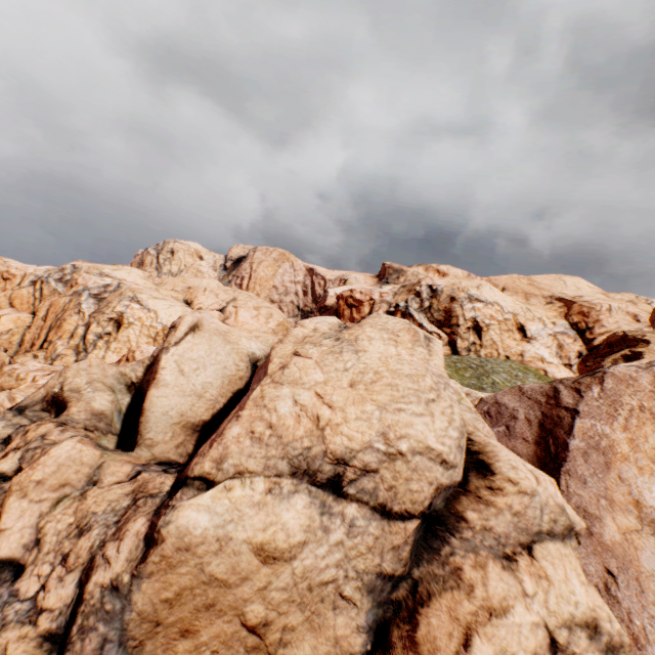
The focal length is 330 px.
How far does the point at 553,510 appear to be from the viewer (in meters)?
3.13

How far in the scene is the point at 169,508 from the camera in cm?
311

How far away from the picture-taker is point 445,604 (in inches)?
108

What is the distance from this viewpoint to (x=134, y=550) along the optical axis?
314cm

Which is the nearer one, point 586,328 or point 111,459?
point 111,459

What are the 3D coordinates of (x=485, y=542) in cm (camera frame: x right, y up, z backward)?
(144, -197, -299)

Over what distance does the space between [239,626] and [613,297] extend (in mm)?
79722

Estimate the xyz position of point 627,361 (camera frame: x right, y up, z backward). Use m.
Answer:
(9.36, -1.07, -10.20)

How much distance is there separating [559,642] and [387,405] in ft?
7.07

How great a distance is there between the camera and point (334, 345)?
4.18 meters

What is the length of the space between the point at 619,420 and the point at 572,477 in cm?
119

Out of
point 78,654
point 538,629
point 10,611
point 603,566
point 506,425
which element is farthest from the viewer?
point 506,425

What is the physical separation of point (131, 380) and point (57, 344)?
147ft

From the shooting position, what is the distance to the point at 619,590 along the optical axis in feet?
13.4

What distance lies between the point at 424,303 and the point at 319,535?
195ft

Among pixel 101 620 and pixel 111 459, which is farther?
pixel 111 459

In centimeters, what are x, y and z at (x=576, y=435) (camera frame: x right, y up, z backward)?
(384, -166, -505)

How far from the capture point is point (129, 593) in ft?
9.69

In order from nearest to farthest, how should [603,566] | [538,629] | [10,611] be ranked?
[538,629], [10,611], [603,566]

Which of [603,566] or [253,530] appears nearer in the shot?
[253,530]

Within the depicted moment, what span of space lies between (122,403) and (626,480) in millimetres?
9155

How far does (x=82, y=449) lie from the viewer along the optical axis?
4285 millimetres

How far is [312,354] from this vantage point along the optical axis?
4.09 metres
